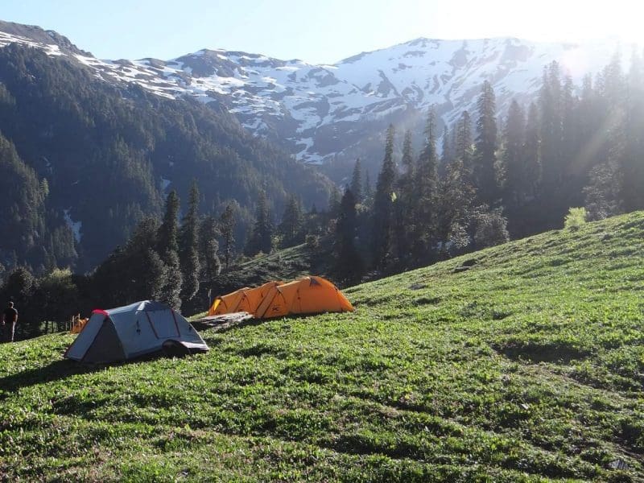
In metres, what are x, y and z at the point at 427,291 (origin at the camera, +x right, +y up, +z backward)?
(6.65, -3.13, -31.47)

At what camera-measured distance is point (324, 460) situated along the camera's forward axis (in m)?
9.80

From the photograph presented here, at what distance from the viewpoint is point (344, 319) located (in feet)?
82.2

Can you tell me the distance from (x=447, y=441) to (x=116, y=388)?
9513 millimetres

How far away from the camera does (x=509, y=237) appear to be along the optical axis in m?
77.8

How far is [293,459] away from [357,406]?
2.88 m

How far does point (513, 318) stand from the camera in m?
20.8

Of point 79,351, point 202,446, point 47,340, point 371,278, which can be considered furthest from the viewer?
point 371,278

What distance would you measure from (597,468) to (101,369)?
15.1 m

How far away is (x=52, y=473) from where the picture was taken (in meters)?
9.73

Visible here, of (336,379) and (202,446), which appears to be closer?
(202,446)

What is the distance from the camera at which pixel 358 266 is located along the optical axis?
77.5 m

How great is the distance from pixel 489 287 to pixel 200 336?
1660 centimetres

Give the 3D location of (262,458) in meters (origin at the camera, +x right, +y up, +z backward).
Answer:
(-1.20, -4.38, -10.05)

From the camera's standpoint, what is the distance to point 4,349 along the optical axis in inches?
884

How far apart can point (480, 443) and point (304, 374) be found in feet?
20.0

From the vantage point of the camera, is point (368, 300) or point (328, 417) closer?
point (328, 417)

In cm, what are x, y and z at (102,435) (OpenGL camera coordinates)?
(-500, -443, -1134)

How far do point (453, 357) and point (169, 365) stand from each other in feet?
31.8

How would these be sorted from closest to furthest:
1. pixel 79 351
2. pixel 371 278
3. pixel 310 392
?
pixel 310 392 < pixel 79 351 < pixel 371 278

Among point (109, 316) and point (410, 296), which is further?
point (410, 296)

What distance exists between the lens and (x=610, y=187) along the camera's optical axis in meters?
73.4

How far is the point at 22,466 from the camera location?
10188 mm
